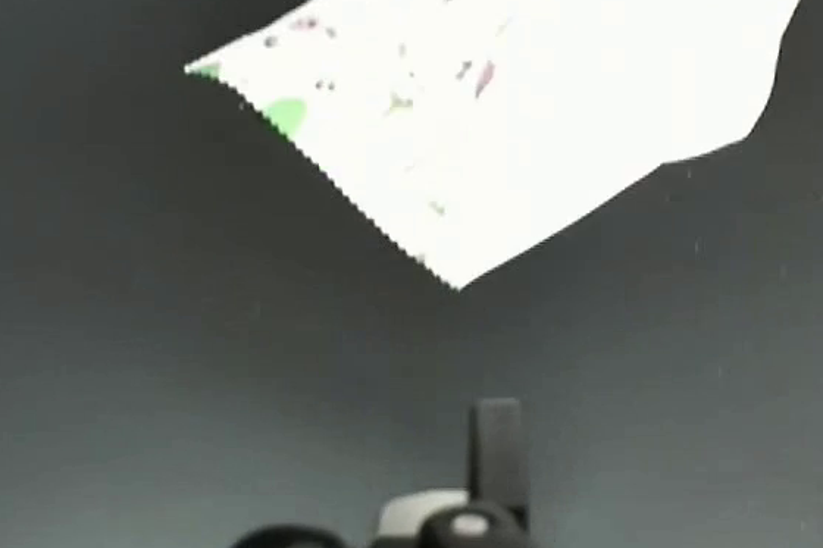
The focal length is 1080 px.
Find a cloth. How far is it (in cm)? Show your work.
Position in the image: (532, 58)
Edges: (219, 49), (778, 49)
Size in pixels = 778 − 219 = 559 px
True size ≈ 16.2 cm
Depth = focal length × true size / size in pixels = 1080 × 16.2 / 559 = 31.3 cm
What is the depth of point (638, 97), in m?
0.321
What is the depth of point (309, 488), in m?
0.434
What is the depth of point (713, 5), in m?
0.302
